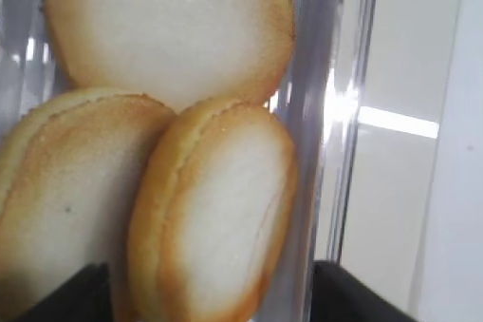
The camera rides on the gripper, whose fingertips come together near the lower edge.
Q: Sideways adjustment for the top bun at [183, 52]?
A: 0.9 cm left
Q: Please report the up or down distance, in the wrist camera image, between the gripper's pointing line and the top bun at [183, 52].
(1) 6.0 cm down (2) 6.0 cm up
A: 2
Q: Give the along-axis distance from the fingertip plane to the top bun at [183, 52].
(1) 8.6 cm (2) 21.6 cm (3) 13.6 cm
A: 1
